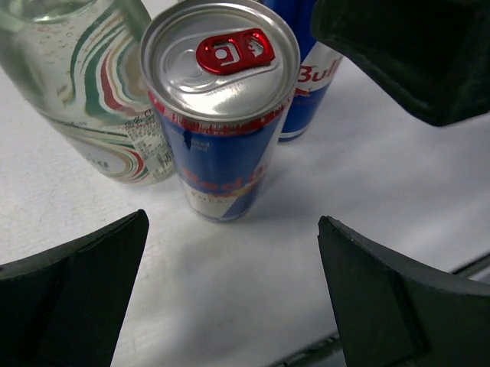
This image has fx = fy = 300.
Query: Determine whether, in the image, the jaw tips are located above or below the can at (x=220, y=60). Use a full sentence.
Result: In the image, the jaw tips are below the can at (x=220, y=60).
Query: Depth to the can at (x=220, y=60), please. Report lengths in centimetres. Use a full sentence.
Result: The can at (x=220, y=60) has a depth from the camera of 9.5 cm.
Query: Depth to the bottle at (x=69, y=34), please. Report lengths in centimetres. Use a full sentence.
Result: The bottle at (x=69, y=34) has a depth from the camera of 10.9 cm.
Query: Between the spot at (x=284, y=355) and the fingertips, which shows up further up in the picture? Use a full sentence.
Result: The fingertips are further up in the picture.
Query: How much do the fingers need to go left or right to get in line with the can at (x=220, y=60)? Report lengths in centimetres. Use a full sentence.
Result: Taken left-right from the claw, the can at (x=220, y=60) is located 0.2 cm to the left.
